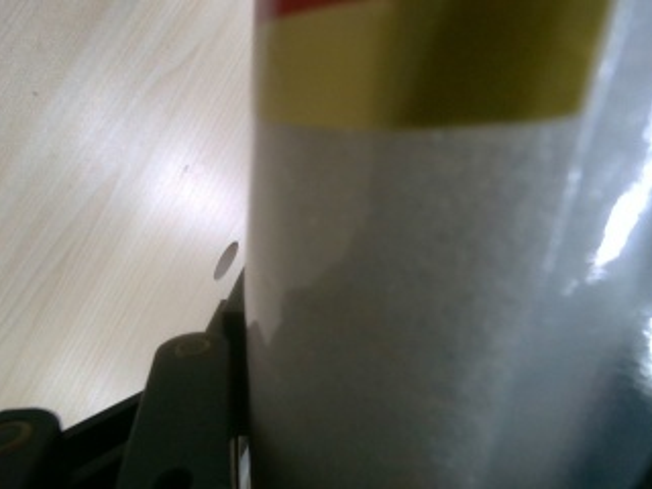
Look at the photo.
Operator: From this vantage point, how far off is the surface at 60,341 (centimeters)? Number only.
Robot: 27.5
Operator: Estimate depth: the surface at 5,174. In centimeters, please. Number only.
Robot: 18.2
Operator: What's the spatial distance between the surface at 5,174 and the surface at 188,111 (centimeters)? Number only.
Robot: 13.1
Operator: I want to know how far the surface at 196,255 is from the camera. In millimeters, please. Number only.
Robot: 425
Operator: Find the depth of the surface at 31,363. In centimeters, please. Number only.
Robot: 25.9
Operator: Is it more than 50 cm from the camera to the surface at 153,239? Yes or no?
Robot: No
